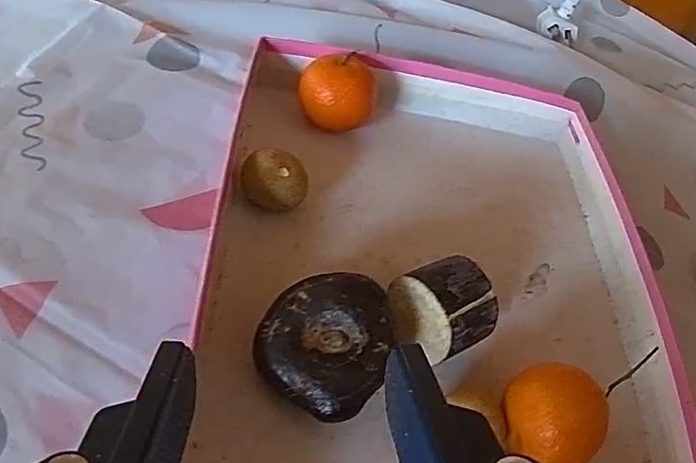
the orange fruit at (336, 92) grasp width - 3.7 cm.
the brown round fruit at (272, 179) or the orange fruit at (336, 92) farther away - The orange fruit.
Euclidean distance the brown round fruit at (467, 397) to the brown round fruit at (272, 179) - 11.3 cm.
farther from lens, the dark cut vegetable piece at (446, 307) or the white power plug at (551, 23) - The white power plug.
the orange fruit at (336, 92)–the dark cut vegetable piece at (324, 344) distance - 13.3 cm.
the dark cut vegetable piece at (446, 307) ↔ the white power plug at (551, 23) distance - 30.8 cm.
